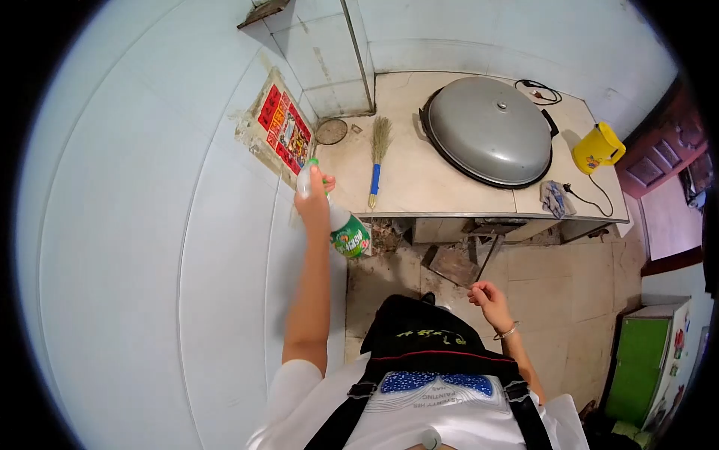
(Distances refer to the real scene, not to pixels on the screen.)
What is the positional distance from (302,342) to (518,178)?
0.818 m

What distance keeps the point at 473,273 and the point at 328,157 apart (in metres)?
0.987

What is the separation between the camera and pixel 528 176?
67.6 centimetres

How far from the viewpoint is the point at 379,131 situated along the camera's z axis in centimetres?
86.1

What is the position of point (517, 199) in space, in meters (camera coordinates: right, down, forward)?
(0.553, -0.147, 0.721)

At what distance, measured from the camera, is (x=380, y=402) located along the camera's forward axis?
219mm

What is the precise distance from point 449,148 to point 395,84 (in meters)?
0.511

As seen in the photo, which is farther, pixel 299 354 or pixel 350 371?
pixel 299 354

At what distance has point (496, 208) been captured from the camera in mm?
736

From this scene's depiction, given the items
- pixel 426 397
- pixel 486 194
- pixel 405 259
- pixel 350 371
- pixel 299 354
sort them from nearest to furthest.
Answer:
1. pixel 426 397
2. pixel 350 371
3. pixel 299 354
4. pixel 486 194
5. pixel 405 259

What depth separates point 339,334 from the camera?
1.416 meters

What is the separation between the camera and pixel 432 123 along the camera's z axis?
820 millimetres

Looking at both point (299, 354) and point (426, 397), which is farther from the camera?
point (299, 354)

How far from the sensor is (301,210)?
38.8 centimetres

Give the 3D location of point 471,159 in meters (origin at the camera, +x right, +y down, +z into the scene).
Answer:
(0.355, -0.275, 0.711)

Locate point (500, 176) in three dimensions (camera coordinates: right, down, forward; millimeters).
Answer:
(460, -220, 693)

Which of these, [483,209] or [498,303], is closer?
[498,303]

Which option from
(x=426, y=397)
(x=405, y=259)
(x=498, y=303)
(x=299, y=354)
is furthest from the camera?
(x=405, y=259)

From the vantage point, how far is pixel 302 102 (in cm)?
78.5

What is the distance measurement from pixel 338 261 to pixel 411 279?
482 millimetres

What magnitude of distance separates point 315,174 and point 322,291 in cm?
19.9

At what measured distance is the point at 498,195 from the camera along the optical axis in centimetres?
72.7

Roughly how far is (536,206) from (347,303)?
1.197m
